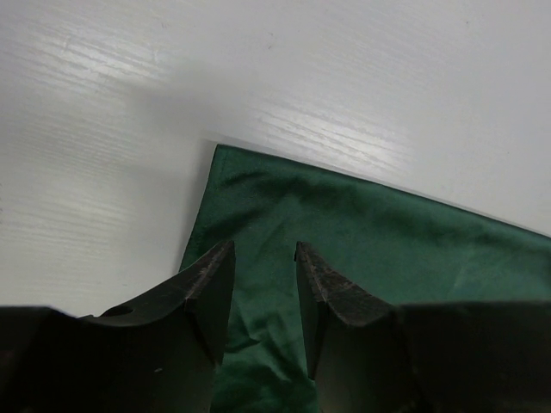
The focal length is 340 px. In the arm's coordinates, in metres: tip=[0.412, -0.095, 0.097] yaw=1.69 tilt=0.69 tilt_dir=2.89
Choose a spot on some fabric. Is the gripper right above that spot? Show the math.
Fabric: at (411, 249)
Spot straight below the gripper: (234, 206)
Gap right in the image ≈ 0.146 m
Gap up in the image ≈ -0.049 m
Image right, in the arm's axes = (cos(yaw), sin(yaw)) = (cos(1.69), sin(1.69)) = (-0.119, 0.993)
Image up, in the arm's axes = (-sin(yaw), cos(yaw)) = (-0.993, -0.119)
Move = gap right · image right + gap up · image up = 0.146 · (-0.119, 0.993) + (-0.049) · (-0.993, -0.119) = (0.031, 0.151) m
New position = tip + move = (0.412, -0.095) + (0.031, 0.151) = (0.443, 0.056) m
Length of the move = √(0.031² + 0.151²) = 0.154 m
Lined up (within 0.02 m)? 0.154 ≥ 0.02, so no
